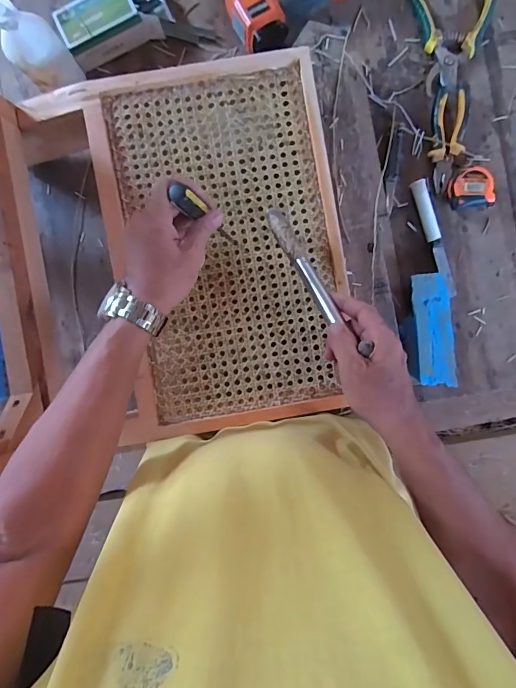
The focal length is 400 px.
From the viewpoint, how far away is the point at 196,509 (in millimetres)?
301

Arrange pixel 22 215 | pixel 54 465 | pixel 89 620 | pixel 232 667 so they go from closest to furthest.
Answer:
pixel 232 667 < pixel 89 620 < pixel 54 465 < pixel 22 215

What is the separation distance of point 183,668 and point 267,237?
0.47 metres

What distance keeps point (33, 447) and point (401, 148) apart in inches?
25.44

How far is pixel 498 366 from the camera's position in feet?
2.13

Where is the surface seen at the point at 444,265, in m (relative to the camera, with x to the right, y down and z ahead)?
(0.296, -0.125, 0.641)

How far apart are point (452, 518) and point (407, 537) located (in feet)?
0.31

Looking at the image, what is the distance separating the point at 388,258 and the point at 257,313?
0.23 m

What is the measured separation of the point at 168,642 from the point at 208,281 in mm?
417

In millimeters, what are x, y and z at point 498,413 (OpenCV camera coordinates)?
(841, 244, 1407)

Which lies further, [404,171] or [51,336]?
[404,171]

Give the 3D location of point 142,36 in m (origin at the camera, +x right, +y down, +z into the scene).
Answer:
(-0.184, -0.491, 0.643)

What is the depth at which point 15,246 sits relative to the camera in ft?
1.73

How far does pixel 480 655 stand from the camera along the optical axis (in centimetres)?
21.2

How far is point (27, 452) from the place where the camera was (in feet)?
1.10

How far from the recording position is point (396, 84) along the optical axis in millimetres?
643

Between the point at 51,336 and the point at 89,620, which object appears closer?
the point at 89,620

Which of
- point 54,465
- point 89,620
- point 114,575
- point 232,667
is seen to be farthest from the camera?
point 54,465

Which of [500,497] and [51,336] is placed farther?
[500,497]

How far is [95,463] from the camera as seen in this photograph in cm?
34.9

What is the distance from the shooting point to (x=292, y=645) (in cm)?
20.4

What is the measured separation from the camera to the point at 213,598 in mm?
224

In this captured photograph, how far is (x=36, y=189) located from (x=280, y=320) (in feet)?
1.60
